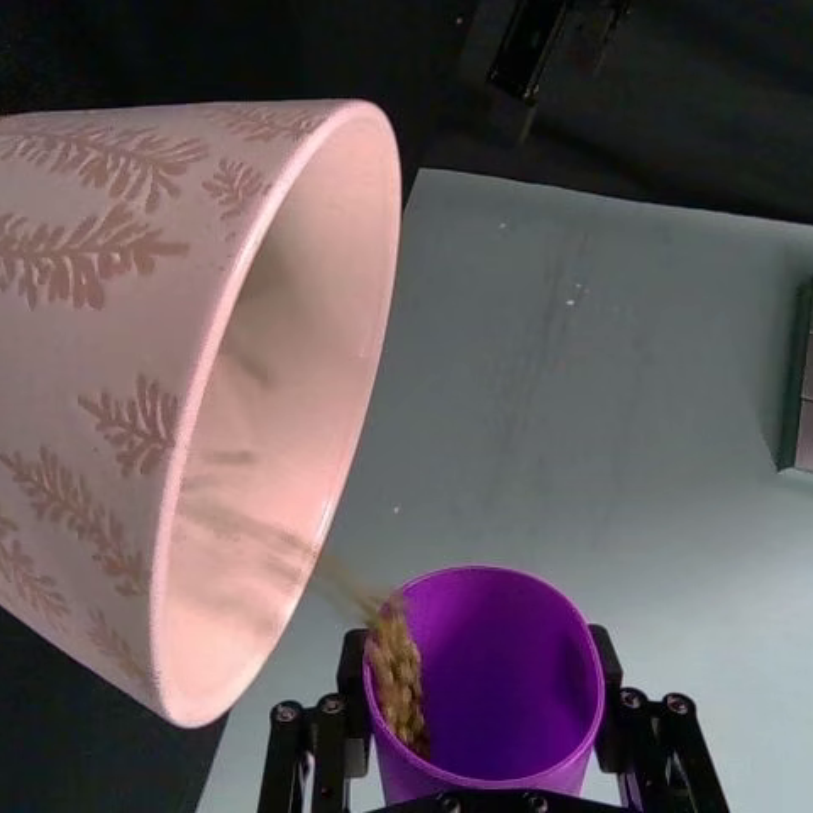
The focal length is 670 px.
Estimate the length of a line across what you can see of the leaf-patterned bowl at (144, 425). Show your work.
Physical span ≈ 10.3 cm
Opposite edges: (144, 109), (144, 705)
Apparent span = 705 - 109 = 596 px
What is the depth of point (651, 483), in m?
0.796
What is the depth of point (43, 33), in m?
0.150
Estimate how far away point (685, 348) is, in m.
0.848
